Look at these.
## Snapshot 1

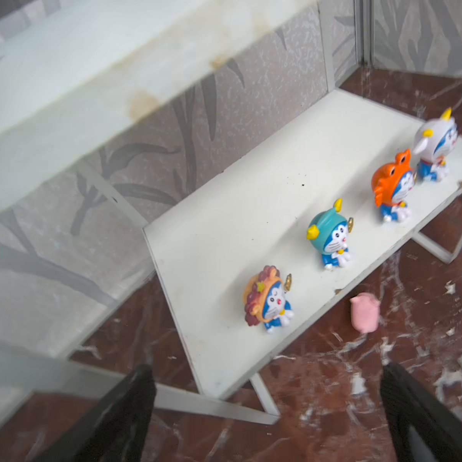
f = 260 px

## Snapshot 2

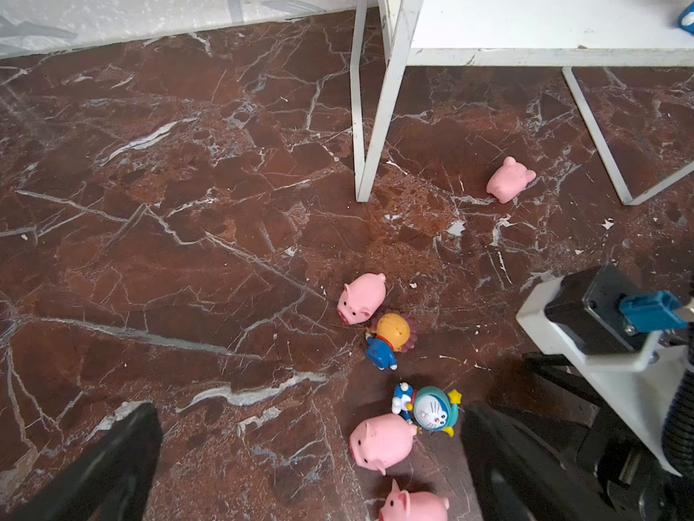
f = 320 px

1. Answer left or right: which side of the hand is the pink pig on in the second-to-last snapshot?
Right
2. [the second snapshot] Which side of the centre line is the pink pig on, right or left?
Right
